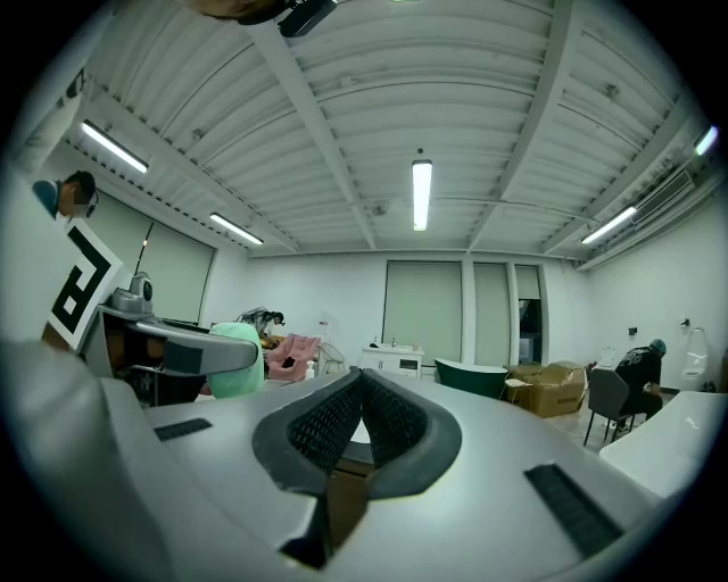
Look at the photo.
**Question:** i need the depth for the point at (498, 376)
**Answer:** That's 206.6 cm.

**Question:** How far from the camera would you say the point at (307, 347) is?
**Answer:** The camera is 273.3 cm from the point at (307, 347).

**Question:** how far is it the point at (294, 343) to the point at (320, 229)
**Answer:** Somewhere around 222.4 cm.

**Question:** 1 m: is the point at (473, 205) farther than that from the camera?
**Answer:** yes

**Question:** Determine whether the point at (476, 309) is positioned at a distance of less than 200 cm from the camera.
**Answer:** no

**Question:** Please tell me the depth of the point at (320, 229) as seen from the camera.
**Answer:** The depth is 327.2 cm.

